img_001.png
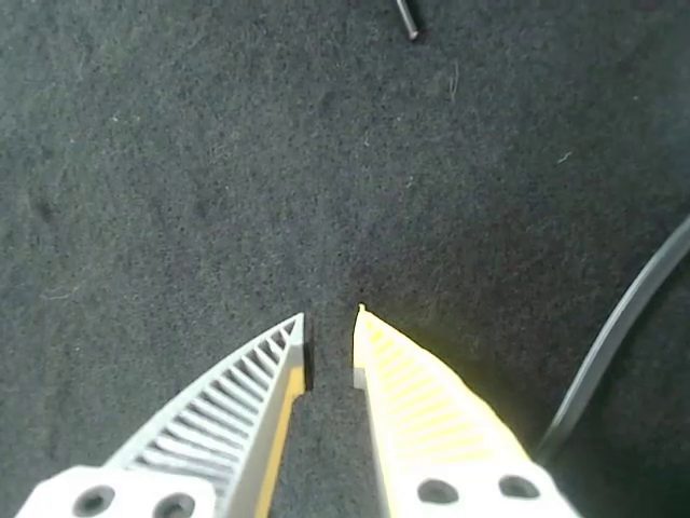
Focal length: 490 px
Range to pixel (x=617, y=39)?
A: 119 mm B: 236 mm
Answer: A
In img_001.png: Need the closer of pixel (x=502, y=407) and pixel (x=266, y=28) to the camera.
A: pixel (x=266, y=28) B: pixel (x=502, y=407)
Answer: B
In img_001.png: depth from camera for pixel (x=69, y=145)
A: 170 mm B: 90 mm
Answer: A
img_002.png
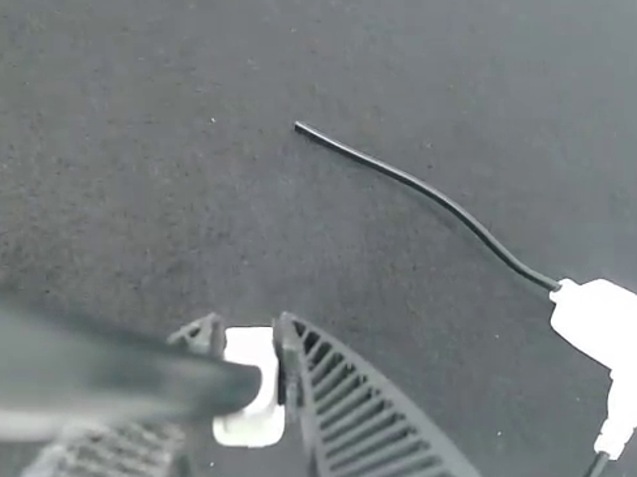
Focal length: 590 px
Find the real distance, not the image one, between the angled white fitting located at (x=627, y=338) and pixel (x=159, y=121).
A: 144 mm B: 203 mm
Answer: B
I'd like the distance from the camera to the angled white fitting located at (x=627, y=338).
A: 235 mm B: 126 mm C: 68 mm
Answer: A
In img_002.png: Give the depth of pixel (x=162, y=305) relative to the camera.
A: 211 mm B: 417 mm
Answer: A
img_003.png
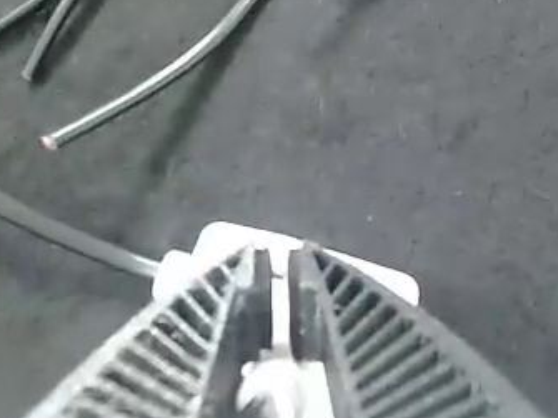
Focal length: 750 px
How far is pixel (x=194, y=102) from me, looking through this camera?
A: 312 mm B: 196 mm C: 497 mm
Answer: B
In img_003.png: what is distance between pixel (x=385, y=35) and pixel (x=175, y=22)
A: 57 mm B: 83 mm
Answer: A
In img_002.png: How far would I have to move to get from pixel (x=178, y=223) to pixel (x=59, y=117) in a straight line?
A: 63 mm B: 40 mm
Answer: A
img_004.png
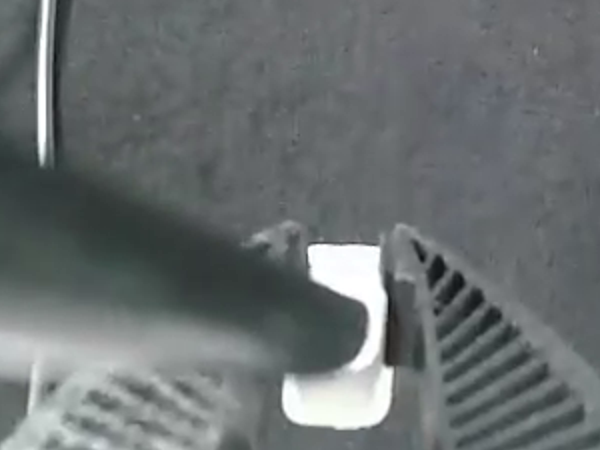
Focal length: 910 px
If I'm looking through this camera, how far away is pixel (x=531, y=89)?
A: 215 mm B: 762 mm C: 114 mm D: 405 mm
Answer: A
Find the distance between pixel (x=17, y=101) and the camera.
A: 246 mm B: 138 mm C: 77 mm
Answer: A
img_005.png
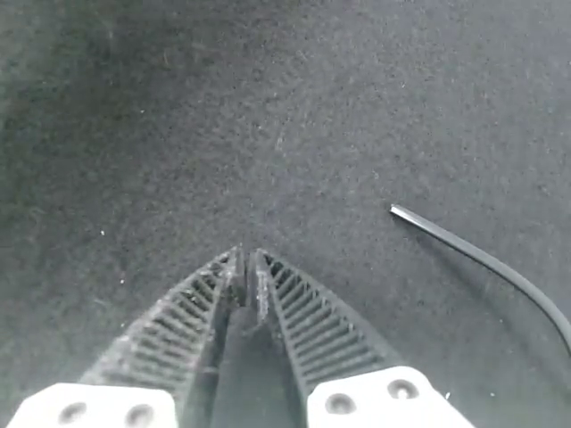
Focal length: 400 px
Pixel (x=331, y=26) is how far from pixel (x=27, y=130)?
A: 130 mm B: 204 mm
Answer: A
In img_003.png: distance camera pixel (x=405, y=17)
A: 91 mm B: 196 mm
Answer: B
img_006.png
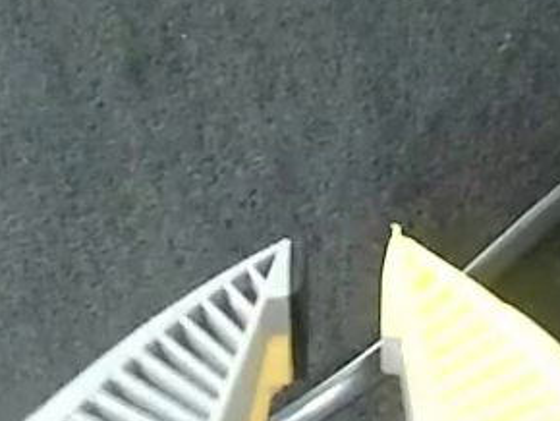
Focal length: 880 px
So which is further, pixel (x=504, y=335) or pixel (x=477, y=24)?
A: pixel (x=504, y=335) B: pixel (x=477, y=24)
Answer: B
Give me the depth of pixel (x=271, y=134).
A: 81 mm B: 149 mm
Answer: B
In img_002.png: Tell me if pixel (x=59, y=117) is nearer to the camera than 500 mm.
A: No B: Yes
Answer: B
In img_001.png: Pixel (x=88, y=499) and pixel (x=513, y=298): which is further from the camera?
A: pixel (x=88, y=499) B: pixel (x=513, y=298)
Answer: B
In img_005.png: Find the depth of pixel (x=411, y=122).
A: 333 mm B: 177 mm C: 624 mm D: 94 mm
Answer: B
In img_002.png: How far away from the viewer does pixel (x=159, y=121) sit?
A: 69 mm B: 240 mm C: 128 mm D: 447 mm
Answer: B
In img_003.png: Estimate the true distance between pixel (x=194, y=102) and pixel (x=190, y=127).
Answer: 7 mm
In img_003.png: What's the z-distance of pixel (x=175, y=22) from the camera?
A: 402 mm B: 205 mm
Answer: B
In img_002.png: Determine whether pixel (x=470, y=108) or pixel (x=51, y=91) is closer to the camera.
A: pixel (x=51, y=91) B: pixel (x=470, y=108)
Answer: A
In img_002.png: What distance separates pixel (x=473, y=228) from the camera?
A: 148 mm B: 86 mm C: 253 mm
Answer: C
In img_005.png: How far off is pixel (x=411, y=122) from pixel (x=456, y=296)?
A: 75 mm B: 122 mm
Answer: A
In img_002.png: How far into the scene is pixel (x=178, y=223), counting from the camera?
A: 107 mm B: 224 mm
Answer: B
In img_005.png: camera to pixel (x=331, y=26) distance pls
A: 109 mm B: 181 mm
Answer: B
